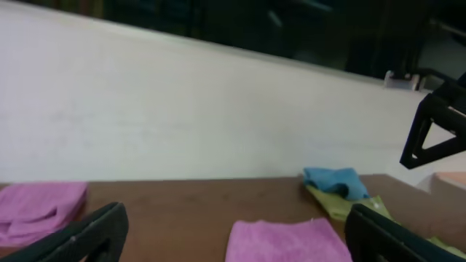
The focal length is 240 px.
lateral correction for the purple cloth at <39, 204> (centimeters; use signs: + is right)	-32
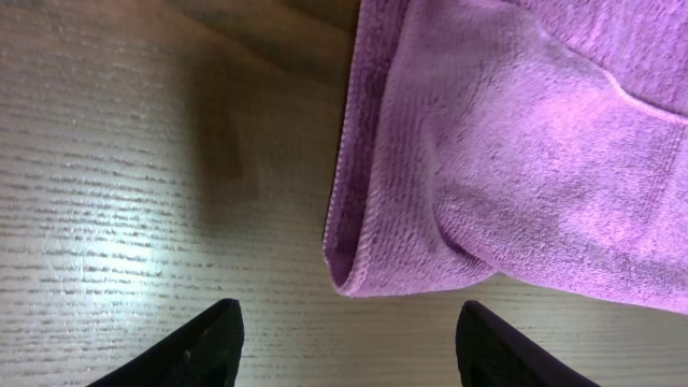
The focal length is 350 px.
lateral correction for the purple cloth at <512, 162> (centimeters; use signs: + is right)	+7
